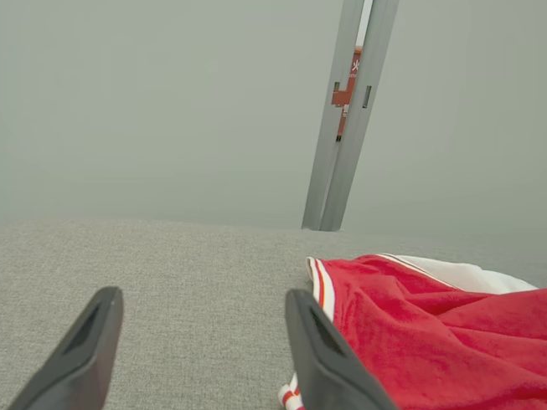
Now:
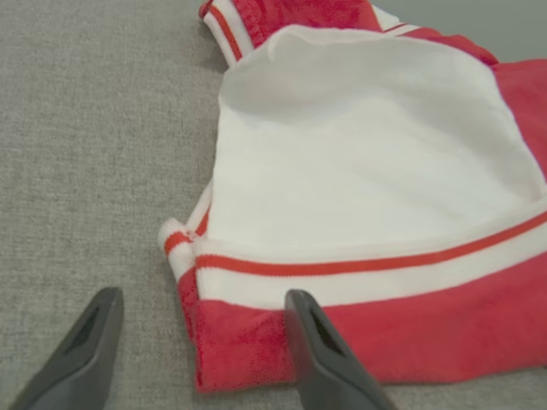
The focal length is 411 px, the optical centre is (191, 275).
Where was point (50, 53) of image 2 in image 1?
[175, 281]
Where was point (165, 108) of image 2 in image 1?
[237, 308]
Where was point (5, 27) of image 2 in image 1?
[150, 267]
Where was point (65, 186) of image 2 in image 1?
[188, 351]
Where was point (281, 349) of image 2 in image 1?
out of view
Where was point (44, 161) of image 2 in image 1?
[178, 339]
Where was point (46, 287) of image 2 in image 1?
[183, 398]
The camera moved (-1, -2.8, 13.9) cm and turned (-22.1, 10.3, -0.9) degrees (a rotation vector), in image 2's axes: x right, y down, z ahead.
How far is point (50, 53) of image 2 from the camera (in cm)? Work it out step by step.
In image 1: (175, 281)
Lens distortion: small
Corrected for the turn = (175, 281) rotated by (22.1, -10.3, 0.9) degrees = (96, 112)
Disparity in y = 112 - 53 = 59 px
Pixels from centre = 112 - 275 = -163 px
Depth = (focal length * move down - pixels from centre * move ahead) / disparity = (411 * (-2.8) - (-163) * 13.9) / 59 = (-1150.8 - (-2265.7)) / 59 = 1114.9 / 59 = 18.9 cm
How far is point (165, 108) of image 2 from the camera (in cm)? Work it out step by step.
In image 1: (237, 308)
Lens distortion: small
Corrected for the turn = (237, 308) rotated by (22.1, -10.3, 0.9) degrees = (163, 145)
Disparity in y = 145 - 108 = 37 px
Pixels from centre = 145 - 275 = -130 px
Depth = (focal length * move down - pixels from centre * move ahead) / disparity = (411 * (-2.8) - (-130) * 13.9) / 37 = (-1150.8 - (-1807)) / 37 = 656.2 / 37 = 17.7 cm
